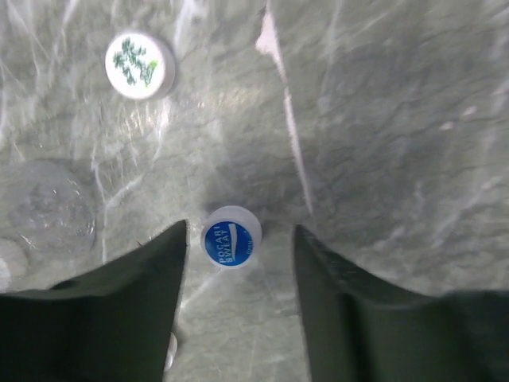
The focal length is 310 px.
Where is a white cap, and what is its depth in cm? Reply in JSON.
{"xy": [138, 61], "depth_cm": 14.2}
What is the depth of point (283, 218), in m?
0.164
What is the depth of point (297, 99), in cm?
14.6
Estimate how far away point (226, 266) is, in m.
0.158
